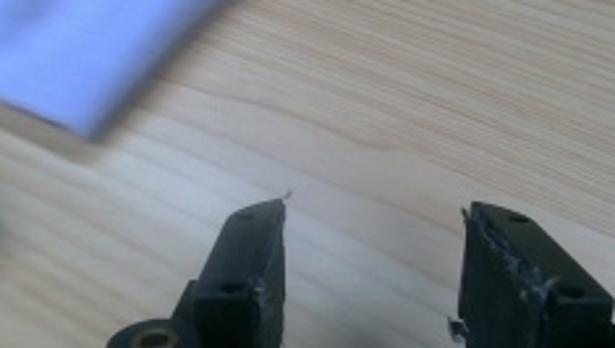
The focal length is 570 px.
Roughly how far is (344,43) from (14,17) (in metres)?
0.09

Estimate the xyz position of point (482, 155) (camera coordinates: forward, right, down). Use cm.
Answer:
(15.2, 4.7, -0.5)

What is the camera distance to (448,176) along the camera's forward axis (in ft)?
0.49

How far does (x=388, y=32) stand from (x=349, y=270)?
79mm

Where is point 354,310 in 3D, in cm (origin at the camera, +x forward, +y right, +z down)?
(12.9, 1.1, 3.1)

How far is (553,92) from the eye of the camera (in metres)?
0.16

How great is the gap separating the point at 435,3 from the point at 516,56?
0.03 m

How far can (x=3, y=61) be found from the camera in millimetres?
154

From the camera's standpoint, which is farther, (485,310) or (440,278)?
(440,278)

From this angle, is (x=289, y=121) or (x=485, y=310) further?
(x=289, y=121)

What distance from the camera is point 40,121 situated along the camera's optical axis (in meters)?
0.16

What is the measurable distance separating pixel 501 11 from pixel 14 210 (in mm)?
151

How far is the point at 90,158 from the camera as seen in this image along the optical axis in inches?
5.97

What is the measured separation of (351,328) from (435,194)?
4.2cm

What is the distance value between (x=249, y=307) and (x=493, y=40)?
134mm

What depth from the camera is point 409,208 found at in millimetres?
143

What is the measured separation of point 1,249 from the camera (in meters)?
0.14

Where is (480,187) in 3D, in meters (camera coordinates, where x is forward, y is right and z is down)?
(0.147, 0.045, 0.004)

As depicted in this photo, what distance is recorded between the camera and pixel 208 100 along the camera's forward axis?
162mm

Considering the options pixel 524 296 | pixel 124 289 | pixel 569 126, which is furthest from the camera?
pixel 569 126

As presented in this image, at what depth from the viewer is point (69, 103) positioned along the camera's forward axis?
0.487 ft

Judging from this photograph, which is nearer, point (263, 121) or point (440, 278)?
point (440, 278)

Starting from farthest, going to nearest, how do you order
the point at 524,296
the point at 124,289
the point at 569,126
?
the point at 569,126
the point at 124,289
the point at 524,296
